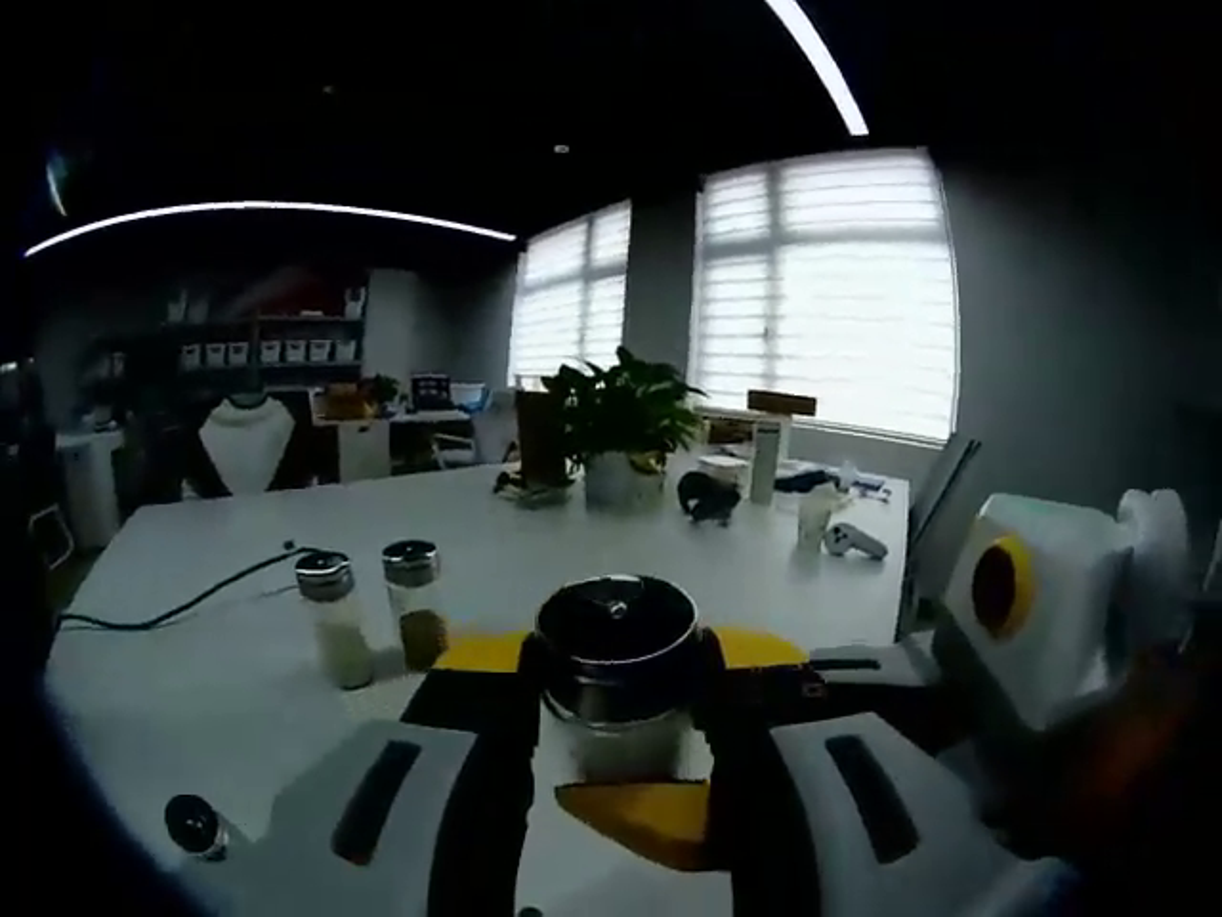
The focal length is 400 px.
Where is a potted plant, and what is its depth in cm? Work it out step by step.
Location: (625, 415)
Edge pixels: (613, 365), (657, 493)
Span in the image = sqrt((657 - 613)^2 + (493 - 365)^2) = 135 px
True span: about 31.6 cm
Depth = focal length * true span / span in the image = 400 * 31.6 / 135 = 93.6 cm
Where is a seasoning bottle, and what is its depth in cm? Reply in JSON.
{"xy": [325, 572], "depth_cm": 25.4}
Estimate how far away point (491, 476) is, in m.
1.13
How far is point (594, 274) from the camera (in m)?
3.29
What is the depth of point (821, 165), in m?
1.82
